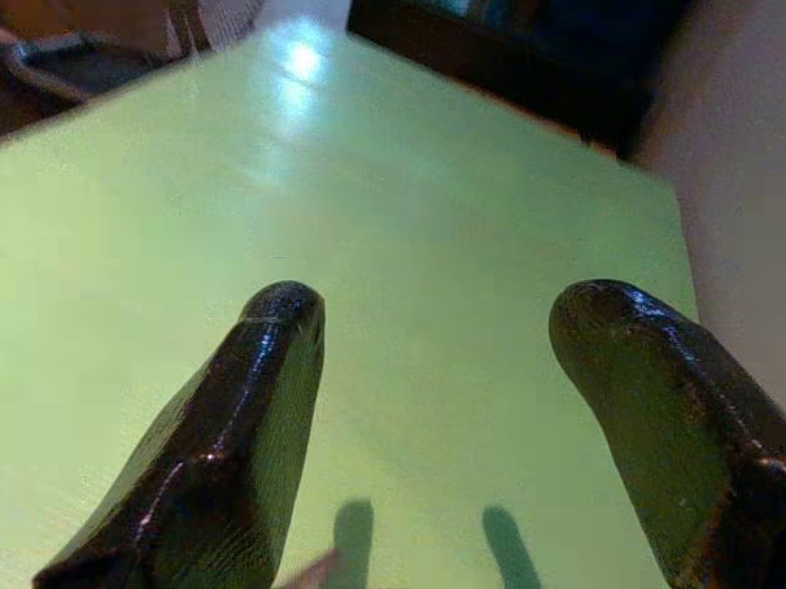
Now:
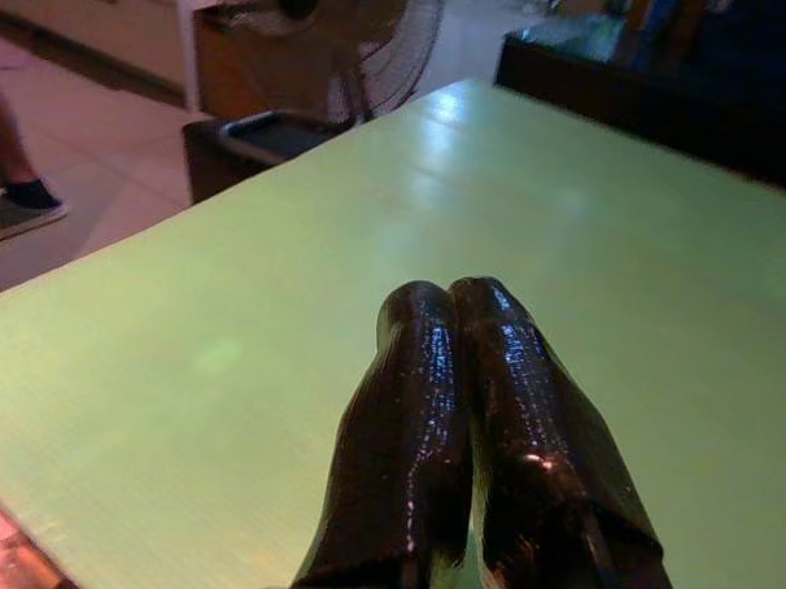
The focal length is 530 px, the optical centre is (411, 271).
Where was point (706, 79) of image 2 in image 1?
[554, 39]
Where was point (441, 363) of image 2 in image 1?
on the gripper
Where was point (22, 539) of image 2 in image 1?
out of view
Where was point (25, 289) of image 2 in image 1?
out of view
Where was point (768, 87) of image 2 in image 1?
[607, 52]
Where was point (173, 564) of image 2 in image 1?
out of view
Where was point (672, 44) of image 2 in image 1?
[526, 0]
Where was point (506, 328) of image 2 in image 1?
on the gripper
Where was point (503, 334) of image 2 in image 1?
on the gripper
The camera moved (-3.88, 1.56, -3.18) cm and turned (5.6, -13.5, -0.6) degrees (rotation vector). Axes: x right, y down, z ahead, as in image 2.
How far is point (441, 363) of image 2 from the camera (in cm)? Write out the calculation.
Match in image 1: it moves with the camera, so can't triangulate
Estimated depth ≈ 6.8 cm
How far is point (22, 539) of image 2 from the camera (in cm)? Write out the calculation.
Match in image 1: out of view, so can't triangulate
Estimated depth ≈ 18.9 cm
